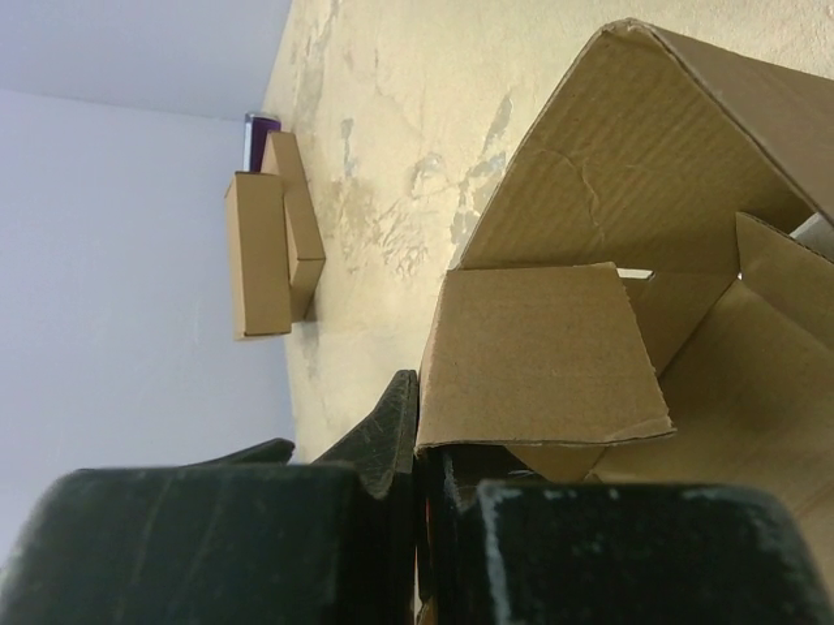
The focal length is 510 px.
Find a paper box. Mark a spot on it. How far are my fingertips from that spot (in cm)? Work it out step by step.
Where the fingertips would meet: pixel (422, 382), depth ~ 14.9 cm
Paper box: pixel (282, 159), depth ~ 60.9 cm
Ahead = object depth - fingertip depth = 60.9 - 14.9 = 46.0 cm
Right of the fingertips ~ -17.2 cm
Down from the fingertips ~ -21.0 cm
Straight-line distance = sqrt(ahead**2 + right**2 + down**2) = sqrt(46.0**2 + (-17.2)**2 + (-21.0)**2) = 53.4 cm
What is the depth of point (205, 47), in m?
0.679
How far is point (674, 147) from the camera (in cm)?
10.8
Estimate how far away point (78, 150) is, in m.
0.720
